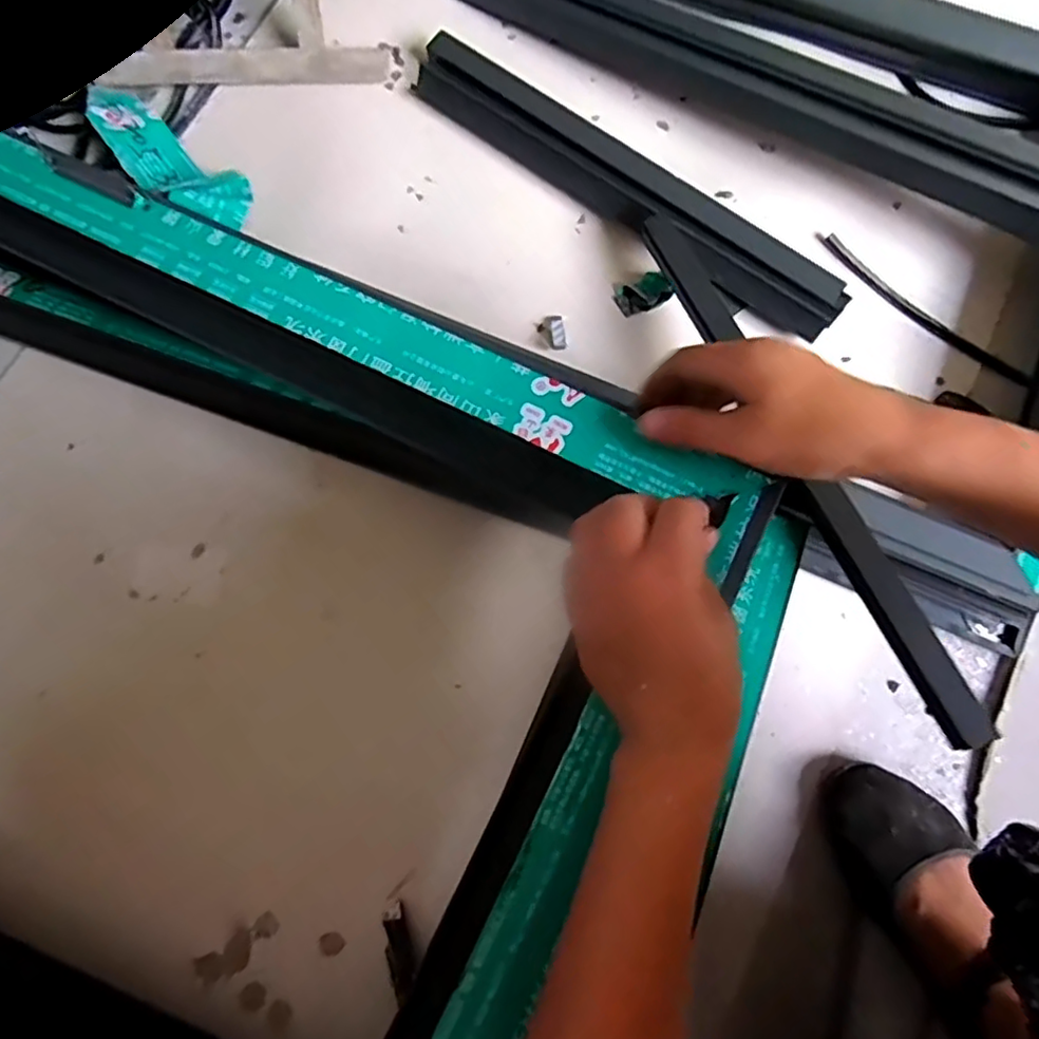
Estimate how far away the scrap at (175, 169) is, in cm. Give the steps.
Endpoints: (86, 104), (245, 221)
Physical span ≈ 19.7 cm
Span in the image = √((245 - 86)² + (221 - 104)²) = 197 px
Focal length ≈ 630 px
Distance from the camera = focal length · physical span / span in the image = 630 · 19.7 / 197 = 63.0 cm
